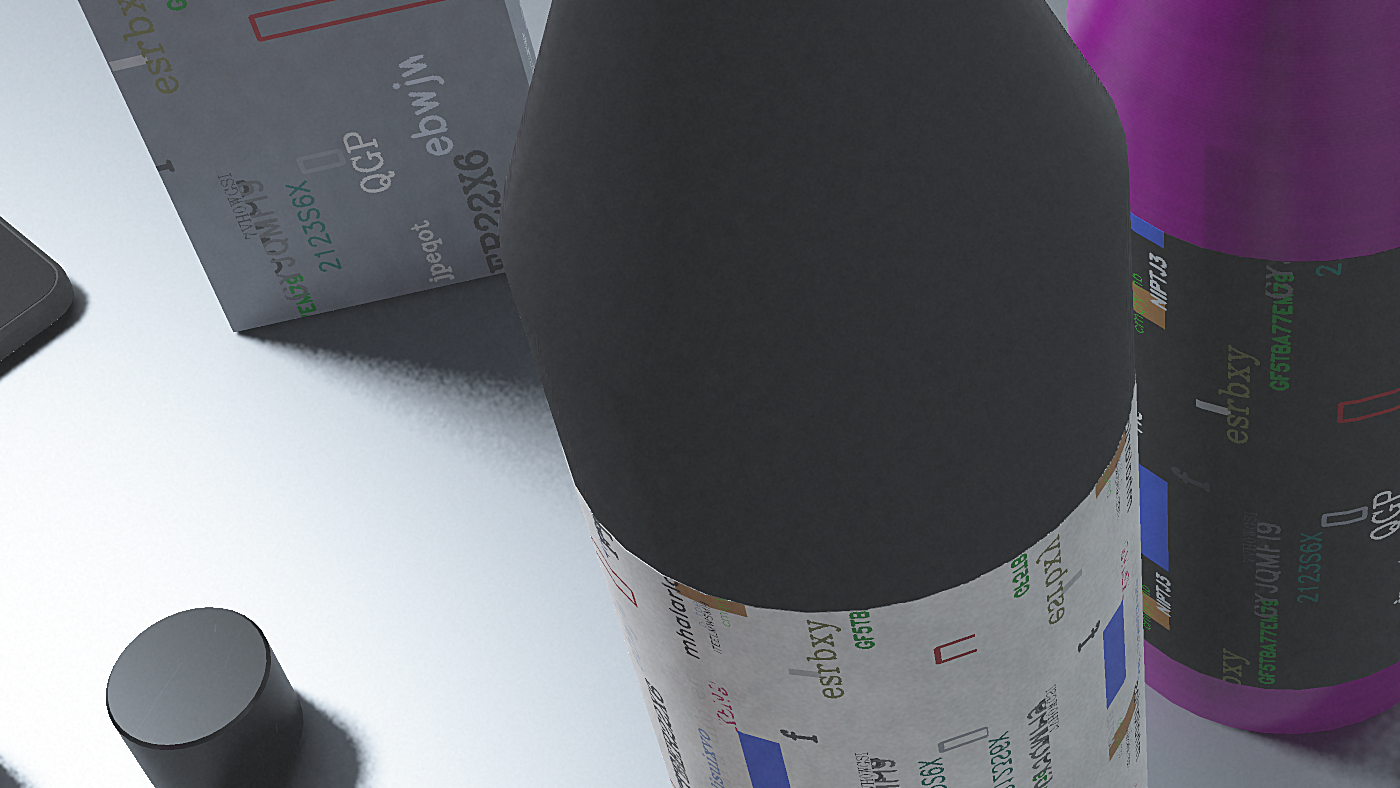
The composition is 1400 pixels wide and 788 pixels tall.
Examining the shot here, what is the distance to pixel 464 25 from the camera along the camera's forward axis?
482mm

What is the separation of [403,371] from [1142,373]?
0.687 ft

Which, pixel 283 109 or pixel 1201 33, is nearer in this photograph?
pixel 1201 33

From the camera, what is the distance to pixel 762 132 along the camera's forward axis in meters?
0.233

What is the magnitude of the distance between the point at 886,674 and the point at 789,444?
0.047 meters

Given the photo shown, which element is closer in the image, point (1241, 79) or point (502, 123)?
point (1241, 79)

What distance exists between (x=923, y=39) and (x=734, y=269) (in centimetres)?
3.1

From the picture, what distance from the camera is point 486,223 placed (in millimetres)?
525

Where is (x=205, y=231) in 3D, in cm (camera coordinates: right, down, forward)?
(-11.2, -3.7, 51.4)

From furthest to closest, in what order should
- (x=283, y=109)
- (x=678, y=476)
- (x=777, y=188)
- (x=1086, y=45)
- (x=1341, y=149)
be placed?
(x=283, y=109)
(x=1086, y=45)
(x=1341, y=149)
(x=678, y=476)
(x=777, y=188)

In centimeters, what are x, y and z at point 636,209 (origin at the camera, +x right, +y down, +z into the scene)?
(-0.7, -2.0, 24.3)

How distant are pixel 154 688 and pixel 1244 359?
223mm

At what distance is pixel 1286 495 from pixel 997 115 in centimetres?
15.1

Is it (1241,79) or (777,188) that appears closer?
(777,188)

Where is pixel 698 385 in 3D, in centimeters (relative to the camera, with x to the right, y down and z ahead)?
(0.0, -0.1, 24.8)

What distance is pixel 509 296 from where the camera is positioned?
0.533m

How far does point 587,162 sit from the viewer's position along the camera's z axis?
246 mm

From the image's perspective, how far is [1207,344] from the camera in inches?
13.76

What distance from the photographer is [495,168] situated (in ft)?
1.683

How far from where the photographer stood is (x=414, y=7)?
1.565 ft

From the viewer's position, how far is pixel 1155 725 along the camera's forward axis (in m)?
0.429

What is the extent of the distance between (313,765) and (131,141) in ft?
0.690

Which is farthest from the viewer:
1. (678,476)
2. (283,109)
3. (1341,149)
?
(283,109)
